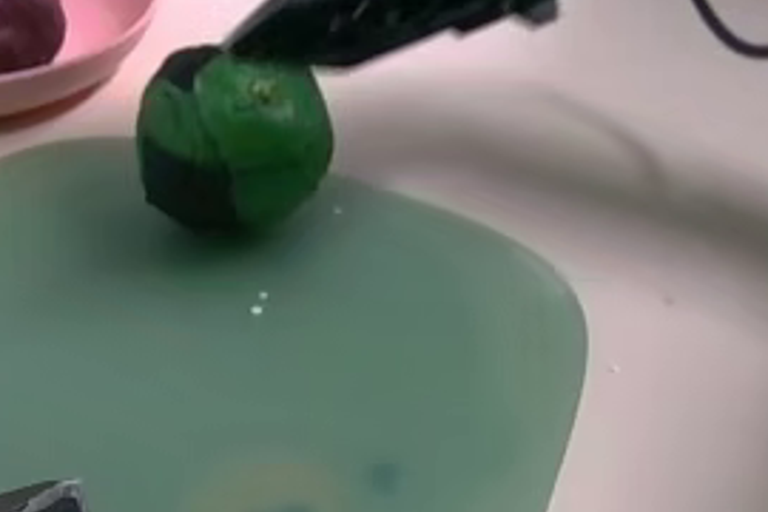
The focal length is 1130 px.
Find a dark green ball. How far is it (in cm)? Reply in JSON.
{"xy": [234, 143], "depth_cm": 31.2}
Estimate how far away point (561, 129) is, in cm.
43.6
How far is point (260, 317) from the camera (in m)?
0.320
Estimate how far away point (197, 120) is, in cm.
30.9
